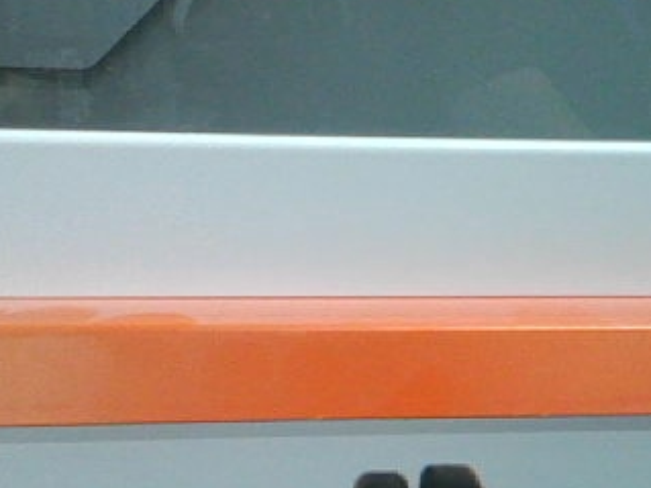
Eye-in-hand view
From this vantage point, how far off is point column 588, row 348? Roughly is fine.

Roughly 8 in

please estimate depth for the orange bar at column 437, row 358
Roughly is fine.

Roughly 8 in

Point column 574, row 217 is how far from the camera? Roughly is fine.

Roughly 9 in

Give me the range from the camera to point column 184, row 446. Roughly is fine.

Roughly 9 in

Let me know the depth of point column 443, row 170. Roughly is fine.

Roughly 9 in

How much distance lies between point column 588, row 348 and point column 443, row 170, point to point? Roughly is fine.

Roughly 2 in

